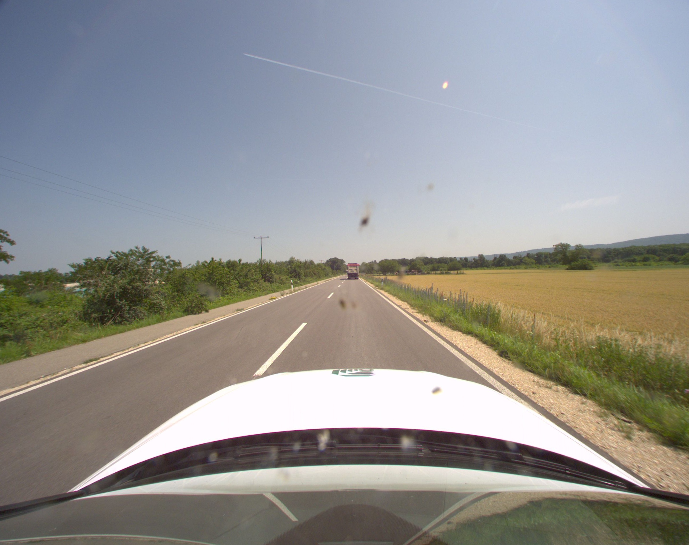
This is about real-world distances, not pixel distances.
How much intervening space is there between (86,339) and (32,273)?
54353mm

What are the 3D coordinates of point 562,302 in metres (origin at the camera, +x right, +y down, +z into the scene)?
(12.21, 1.81, 14.79)

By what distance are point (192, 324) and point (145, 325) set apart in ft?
6.62

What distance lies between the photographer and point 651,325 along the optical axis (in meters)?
8.70

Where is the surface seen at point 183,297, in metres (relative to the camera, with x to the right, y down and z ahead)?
(-10.13, 1.62, 15.77)

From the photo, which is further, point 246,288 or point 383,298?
point 246,288

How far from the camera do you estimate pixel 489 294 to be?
20418 mm

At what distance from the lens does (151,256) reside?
4360cm

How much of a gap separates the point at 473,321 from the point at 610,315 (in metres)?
7.46

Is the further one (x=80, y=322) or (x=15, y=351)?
(x=80, y=322)

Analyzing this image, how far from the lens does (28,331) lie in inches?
302

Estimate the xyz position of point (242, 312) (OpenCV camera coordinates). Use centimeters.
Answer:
(-462, 179, 1117)

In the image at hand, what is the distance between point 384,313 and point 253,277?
20.5m

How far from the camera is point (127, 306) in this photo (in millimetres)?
10237

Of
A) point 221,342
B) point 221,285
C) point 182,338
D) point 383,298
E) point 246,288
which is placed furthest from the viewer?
point 246,288

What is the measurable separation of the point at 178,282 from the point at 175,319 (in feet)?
14.0

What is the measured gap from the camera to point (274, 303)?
46.8 feet

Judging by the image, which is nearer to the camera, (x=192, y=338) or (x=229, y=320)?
(x=192, y=338)

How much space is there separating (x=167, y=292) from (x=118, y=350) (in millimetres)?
8782

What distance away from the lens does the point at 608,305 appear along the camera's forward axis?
13.5 metres

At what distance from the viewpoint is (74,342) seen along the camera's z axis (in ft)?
25.0

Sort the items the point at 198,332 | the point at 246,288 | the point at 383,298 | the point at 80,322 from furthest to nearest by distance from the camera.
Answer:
the point at 246,288
the point at 383,298
the point at 80,322
the point at 198,332

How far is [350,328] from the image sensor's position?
708 centimetres
